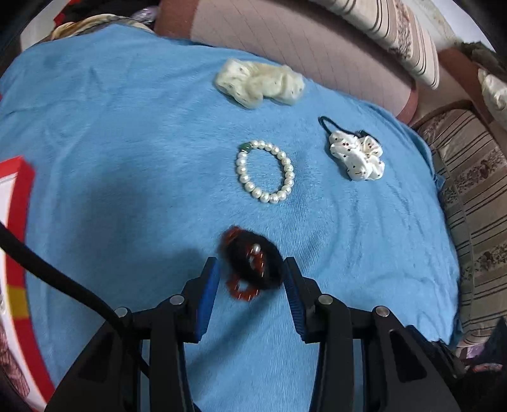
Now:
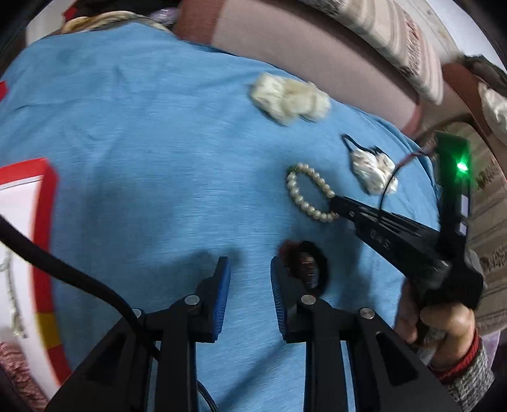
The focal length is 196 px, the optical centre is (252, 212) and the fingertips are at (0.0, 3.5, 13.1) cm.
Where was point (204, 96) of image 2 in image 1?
[168, 87]
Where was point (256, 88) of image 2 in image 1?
[221, 74]
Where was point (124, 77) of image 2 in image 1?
[97, 77]
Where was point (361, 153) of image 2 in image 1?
[340, 134]
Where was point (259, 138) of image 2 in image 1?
[218, 122]
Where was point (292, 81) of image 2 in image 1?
[263, 65]
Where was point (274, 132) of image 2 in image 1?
[236, 116]
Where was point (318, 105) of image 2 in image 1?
[289, 86]
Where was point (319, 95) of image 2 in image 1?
[290, 76]
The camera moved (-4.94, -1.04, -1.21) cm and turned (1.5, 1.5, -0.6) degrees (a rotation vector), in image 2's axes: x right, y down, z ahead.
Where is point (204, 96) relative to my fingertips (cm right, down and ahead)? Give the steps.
Match in image 1: (168, 87)
Lens distortion: too large to triangulate
Estimated depth ~ 20.4 cm
Right of the camera ~ -5.9 cm
Down from the camera ~ -14.2 cm
Offset = (right, down, depth) - fingertips = (-5.9, -14.2, 20.4) - (0.0, 3.5, 13.1) = (-5.9, -17.7, 7.3) cm
If I closed now, would that point be between the fingertips? no
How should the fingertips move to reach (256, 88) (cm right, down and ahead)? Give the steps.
Match in image 1: (221, 74)
Lens distortion: too large to triangulate
Estimated depth ~ 21.7 cm
Right of the camera ~ 0.5 cm
Down from the camera ~ -16.0 cm
Offset = (right, down, depth) - fingertips = (0.5, -16.0, 21.7) - (0.0, 3.5, 13.1) = (0.5, -19.5, 8.6) cm
If I closed now, would that point be between the fingertips? no
